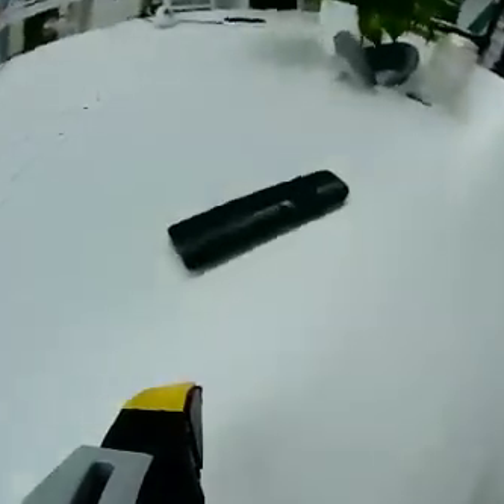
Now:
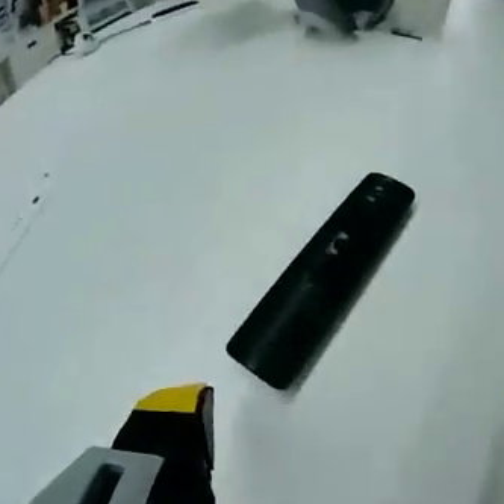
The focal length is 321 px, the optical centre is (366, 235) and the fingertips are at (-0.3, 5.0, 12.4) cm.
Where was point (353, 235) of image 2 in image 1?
[292, 202]
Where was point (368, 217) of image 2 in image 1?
[309, 196]
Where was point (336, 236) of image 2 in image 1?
[282, 202]
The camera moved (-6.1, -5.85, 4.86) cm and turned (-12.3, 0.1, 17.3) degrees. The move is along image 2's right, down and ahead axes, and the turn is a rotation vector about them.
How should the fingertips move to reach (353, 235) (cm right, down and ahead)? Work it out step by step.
Match in image 1: (292, 202)
Lens distortion: small
With the camera's turn undone = (292, 202) rotated by (12.3, -0.1, -17.3) degrees = (271, 156)
Disparity in x = 271 - 353 = -82 px
Pixels from centre = 271 - 366 = -95 px
Depth = (focal length × move right - pixels from centre × move ahead) / disparity = (321 × (-6.1) - (-95) × 4.86) / (-82) = (-1958.1 - (-461.7)) / (-82) = -1496.4 / (-82) = 18.2 cm
Right of the camera = (x - centre x) × depth / focal length = (353 - 366) × 18.2 / 321 = -0.7 cm
Down from the camera = (y - centre y) × depth / focal length = (235 - 235) × 18.2 / 321 = 0.0 cm
From the fingertips = (right, down, depth) - fingertips = (-0.7, 0.0, 18.2) - (-0.3, 5.0, 12.4) = (-0.4, -5.0, 5.8) cm
Between the fingers? no
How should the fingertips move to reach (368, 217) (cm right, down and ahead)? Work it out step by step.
Match in image 1: (309, 196)
Lens distortion: small
With the camera's turn undone = (309, 196) rotated by (12.3, -0.1, -17.3) degrees = (286, 144)
Disparity in x = 286 - 368 = -82 px
Pixels from centre = 286 - 366 = -80 px
Depth = (focal length × move right - pixels from centre × move ahead) / disparity = (321 × (-6.1) - (-80) × 4.86) / (-82) = (-1958.1 - (-388.8)) / (-82) = -1569.3 / (-82) = 19.1 cm
Right of the camera = (x - centre x) × depth / focal length = (368 - 366) × 19.1 / 321 = 0.1 cm
Down from the camera = (y - centre y) × depth / focal length = (217 - 235) × 19.1 / 321 = -1.1 cm
From the fingertips = (right, down, depth) - fingertips = (0.1, -1.1, 19.1) - (-0.3, 5.0, 12.4) = (0.4, -6.1, 6.7) cm
Between the fingers? no
